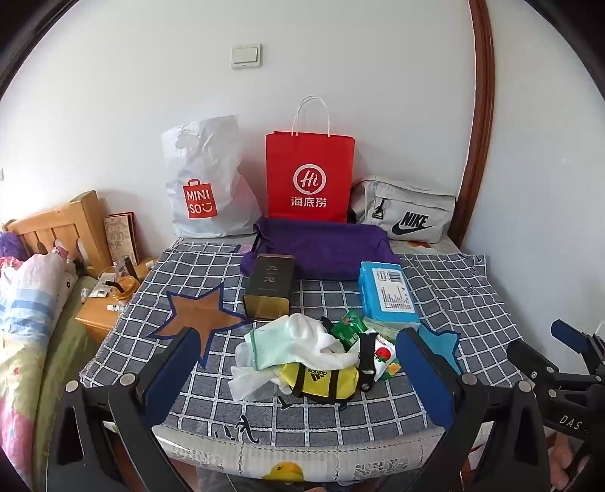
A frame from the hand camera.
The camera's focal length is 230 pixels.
Input: Is point column 470, row 166 further back in the scene than point column 167, row 97?
Output: yes
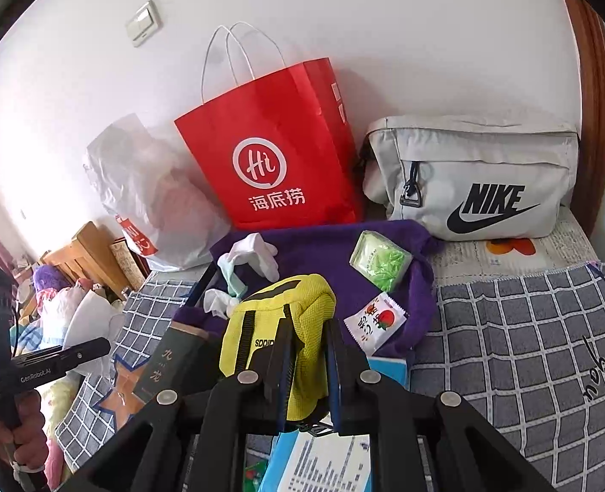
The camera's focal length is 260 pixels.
Input: Is point column 267, row 240 further back in the scene than point column 450, row 369?
Output: yes
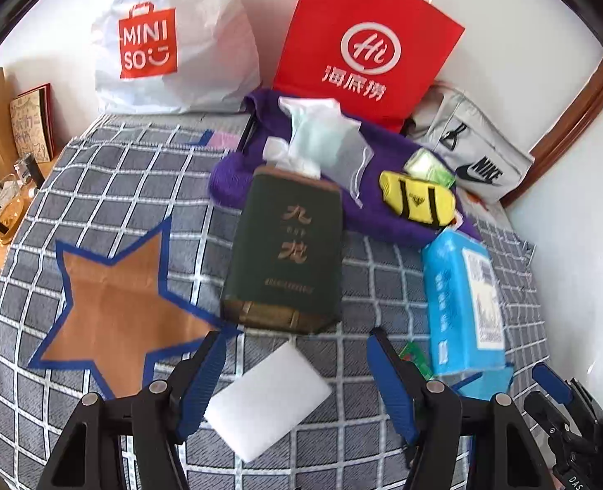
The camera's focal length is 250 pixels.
Input: Is point column 301, row 368 further back in the scene than point column 382, row 366?
Output: yes
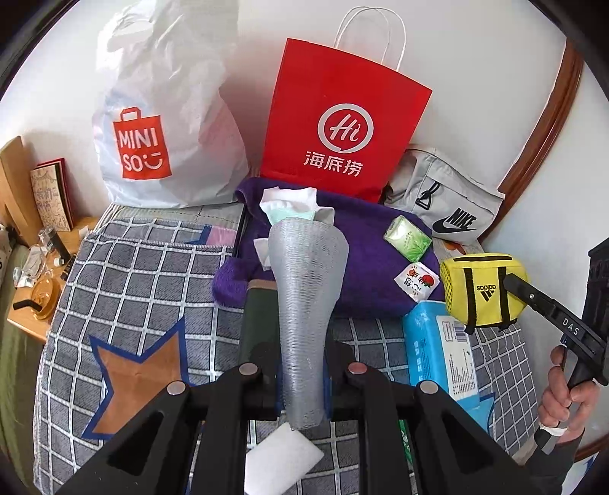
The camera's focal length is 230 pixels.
Input: Is point column 459, row 209 further back in the scene than point column 335, row 438?
Output: yes
